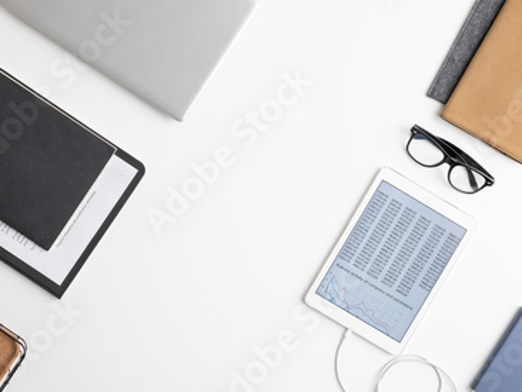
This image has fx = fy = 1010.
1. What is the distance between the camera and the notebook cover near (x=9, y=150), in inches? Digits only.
57.0
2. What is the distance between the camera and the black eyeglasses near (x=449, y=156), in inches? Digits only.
58.7
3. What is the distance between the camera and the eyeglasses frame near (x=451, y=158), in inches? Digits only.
58.7
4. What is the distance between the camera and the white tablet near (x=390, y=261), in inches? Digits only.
59.1
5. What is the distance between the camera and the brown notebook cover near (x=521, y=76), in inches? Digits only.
58.1
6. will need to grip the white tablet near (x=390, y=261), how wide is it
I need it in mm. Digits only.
165
